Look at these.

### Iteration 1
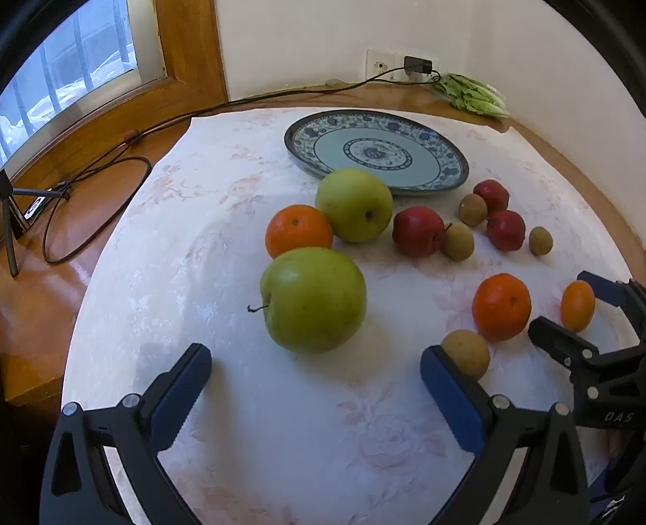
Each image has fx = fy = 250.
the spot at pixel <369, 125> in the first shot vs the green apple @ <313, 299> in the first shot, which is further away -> the spot at pixel <369, 125> in the first shot
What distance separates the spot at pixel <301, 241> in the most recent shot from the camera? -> 12.5 cm

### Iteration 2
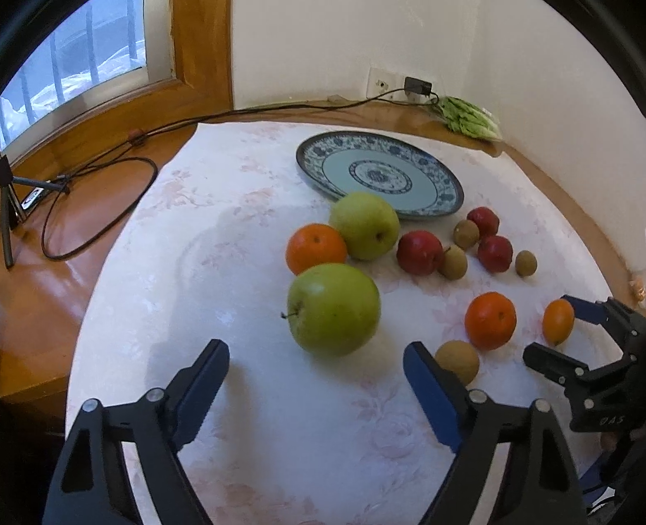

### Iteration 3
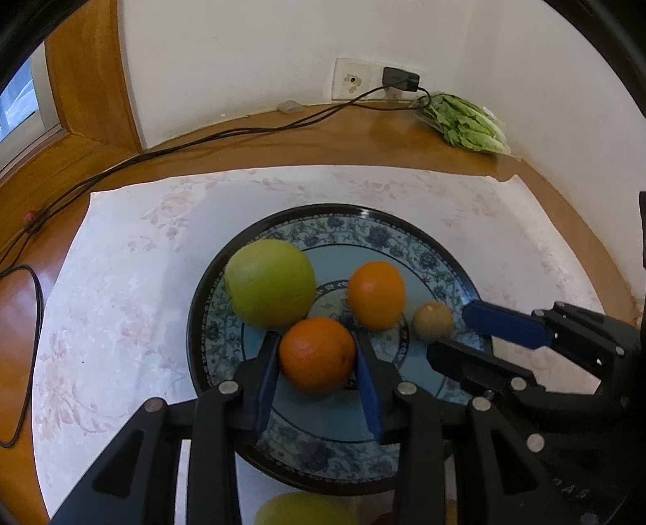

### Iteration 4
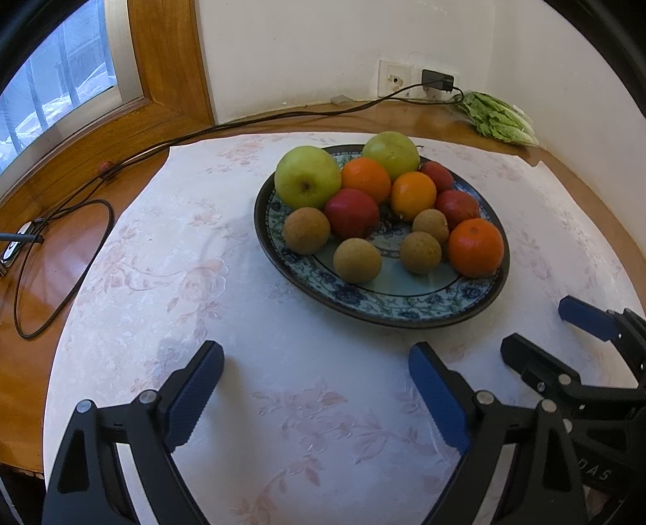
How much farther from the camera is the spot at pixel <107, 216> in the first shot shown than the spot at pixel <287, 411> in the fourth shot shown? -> 9.1 cm
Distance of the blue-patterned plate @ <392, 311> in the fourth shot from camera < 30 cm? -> yes
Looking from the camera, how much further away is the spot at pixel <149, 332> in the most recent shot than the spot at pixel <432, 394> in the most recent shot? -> 3.8 cm
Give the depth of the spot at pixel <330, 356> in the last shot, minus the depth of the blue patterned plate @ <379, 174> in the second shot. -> -13.5 cm
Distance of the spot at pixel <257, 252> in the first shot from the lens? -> 14.8 cm
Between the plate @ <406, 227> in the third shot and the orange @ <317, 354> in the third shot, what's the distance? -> 11.8 cm
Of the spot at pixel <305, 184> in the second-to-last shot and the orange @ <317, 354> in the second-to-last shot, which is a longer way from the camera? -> the spot at pixel <305, 184> in the second-to-last shot
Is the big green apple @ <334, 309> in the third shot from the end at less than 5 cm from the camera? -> no
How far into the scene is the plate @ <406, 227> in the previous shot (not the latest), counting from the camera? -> 17.6 cm
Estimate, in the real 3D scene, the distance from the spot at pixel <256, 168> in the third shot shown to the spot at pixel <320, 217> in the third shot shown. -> 11.2 cm
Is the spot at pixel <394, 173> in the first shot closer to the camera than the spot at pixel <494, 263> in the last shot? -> no
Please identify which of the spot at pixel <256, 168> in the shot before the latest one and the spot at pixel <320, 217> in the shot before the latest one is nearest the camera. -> the spot at pixel <320, 217> in the shot before the latest one
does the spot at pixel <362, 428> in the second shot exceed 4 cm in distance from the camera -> yes
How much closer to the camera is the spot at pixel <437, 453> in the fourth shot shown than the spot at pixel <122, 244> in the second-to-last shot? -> 7.7 cm
